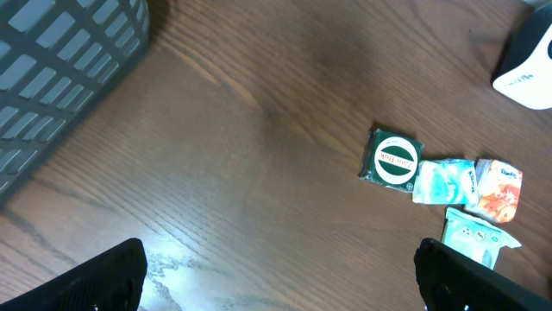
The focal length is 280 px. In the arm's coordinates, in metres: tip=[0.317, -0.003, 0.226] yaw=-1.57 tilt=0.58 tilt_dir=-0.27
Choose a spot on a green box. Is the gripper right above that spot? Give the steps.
Green box: at (392, 156)
Going straight down, the gripper lands at: (241, 205)
Offset right in the image ≈ 0.173 m
Offset up in the image ≈ 0.059 m
Image right, in the arm's axes = (cos(yaw), sin(yaw)) = (cos(-1.57), sin(-1.57)) = (0.001, -1.000)
Image up, in the arm's axes = (-sin(yaw), cos(yaw)) = (1.000, 0.001)
Move = offset right × image right + offset up × image up = 0.173 × (0.001, -1.000) + 0.059 × (1.000, 0.001) = (0.059, -0.173) m
Target = tip + move = (0.317, -0.003) + (0.059, -0.173) = (0.376, -0.176) m
Length of the move = √(0.059² + (-0.173)²) = 0.183 m
Lined up (within 0.02 m)? 0.183 ≥ 0.02, so no
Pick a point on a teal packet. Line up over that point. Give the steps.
Teal packet: at (445, 186)
Going straight down, the gripper lands at: (241, 205)
Offset right in the image ≈ 0.239 m
Offset up in the image ≈ 0.025 m
Image right, in the arm's axes = (cos(yaw), sin(yaw)) = (cos(-1.57), sin(-1.57)) = (0.001, -1.000)
Image up, in the arm's axes = (-sin(yaw), cos(yaw)) = (1.000, 0.001)
Move = offset right × image right + offset up × image up = 0.239 × (0.001, -1.000) + 0.025 × (1.000, 0.001) = (0.025, -0.239) m
Target = tip + move = (0.317, -0.003) + (0.025, -0.239) = (0.342, -0.242) m
Length of the move = √(0.025² + (-0.239)²) = 0.240 m
Lined up already (within 0.02 m)? 0.240 ≥ 0.02, so no
